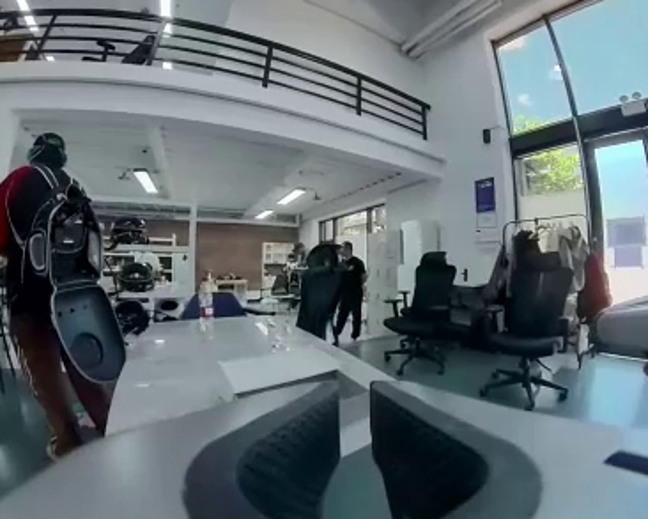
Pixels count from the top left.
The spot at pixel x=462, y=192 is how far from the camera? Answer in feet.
10.9

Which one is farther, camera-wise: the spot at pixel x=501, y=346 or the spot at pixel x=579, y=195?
spot at pixel x=579, y=195

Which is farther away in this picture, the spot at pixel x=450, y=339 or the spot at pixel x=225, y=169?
spot at pixel x=225, y=169

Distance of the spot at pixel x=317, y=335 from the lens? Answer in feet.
5.6

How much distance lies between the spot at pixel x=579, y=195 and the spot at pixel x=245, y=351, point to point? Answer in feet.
11.6

